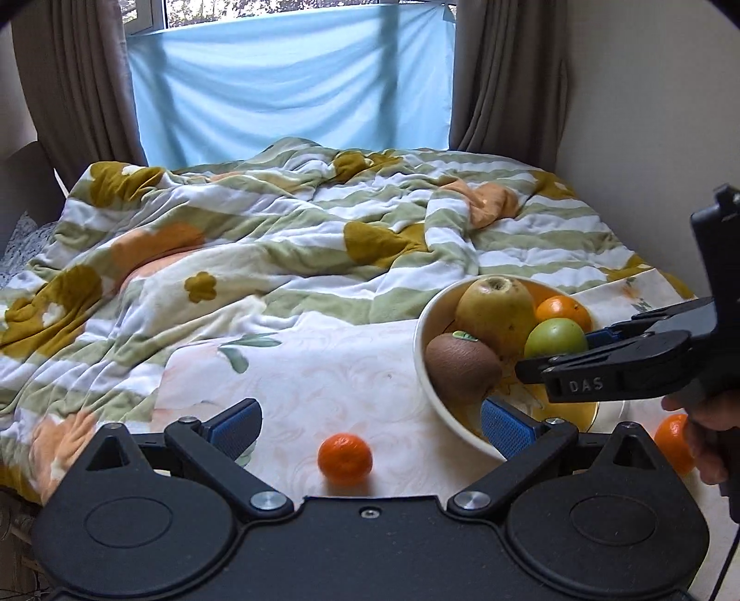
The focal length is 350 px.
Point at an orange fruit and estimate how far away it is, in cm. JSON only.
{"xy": [345, 456], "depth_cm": 21.2}
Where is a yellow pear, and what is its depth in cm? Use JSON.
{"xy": [497, 307], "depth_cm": 26.2}
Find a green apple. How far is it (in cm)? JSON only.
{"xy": [558, 334], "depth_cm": 22.4}
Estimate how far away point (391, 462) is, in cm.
23.8
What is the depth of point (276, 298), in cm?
62.3
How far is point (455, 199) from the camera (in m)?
0.78
